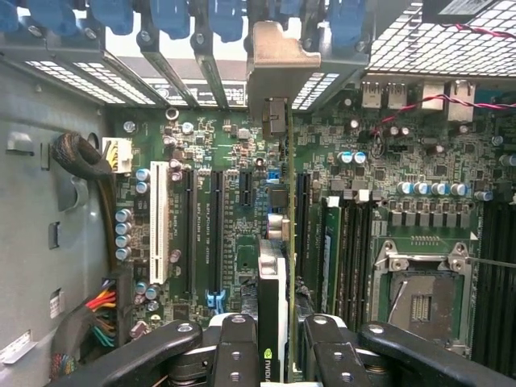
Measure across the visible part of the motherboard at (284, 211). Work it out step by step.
True span ≈ 27.3 cm
Opposite edges: (117, 197), (480, 228)
Span in pixels = √((480 − 117)² + (228 − 197)²) = 364 px
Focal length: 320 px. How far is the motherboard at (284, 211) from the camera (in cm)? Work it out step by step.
Depth = focal length × true span / span in pixels = 320 × 27.3 / 364 = 24.0 cm
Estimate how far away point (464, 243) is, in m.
0.24
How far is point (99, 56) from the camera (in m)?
0.12
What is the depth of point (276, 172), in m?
0.23
